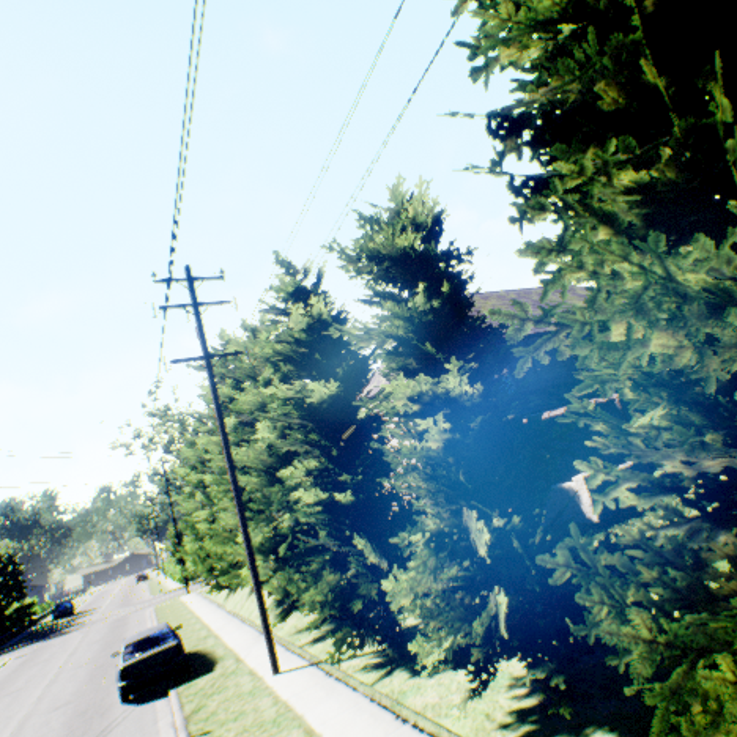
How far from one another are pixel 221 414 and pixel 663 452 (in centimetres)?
1295

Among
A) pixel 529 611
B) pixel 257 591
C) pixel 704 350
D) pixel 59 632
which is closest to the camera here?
pixel 704 350

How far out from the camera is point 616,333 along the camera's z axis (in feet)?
13.2

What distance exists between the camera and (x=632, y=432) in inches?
177

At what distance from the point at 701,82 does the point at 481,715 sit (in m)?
9.00

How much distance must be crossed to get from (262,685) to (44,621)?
228ft

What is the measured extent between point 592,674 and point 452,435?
4.73m

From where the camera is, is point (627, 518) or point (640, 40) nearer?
point (640, 40)

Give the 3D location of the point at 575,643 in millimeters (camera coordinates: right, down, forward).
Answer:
(3067, 4045, 7134)

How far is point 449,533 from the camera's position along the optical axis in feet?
24.8

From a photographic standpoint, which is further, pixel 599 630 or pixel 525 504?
pixel 525 504

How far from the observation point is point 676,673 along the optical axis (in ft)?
9.75

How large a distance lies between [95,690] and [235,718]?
11.1 meters

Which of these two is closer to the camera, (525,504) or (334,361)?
(525,504)

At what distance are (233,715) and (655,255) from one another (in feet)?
42.5

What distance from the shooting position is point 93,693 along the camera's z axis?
18.8 metres

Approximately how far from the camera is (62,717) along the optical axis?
1691 centimetres

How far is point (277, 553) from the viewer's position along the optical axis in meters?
16.8

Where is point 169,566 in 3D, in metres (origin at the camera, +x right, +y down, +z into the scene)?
(-28.43, 28.77, 76.52)

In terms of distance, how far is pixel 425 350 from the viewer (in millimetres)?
8123

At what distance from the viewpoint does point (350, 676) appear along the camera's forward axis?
11.6m

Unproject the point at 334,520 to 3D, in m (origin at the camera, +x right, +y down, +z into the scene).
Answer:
(-0.79, 3.86, 12.91)

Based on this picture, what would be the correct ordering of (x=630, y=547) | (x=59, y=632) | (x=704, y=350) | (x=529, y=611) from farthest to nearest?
(x=59, y=632), (x=630, y=547), (x=529, y=611), (x=704, y=350)
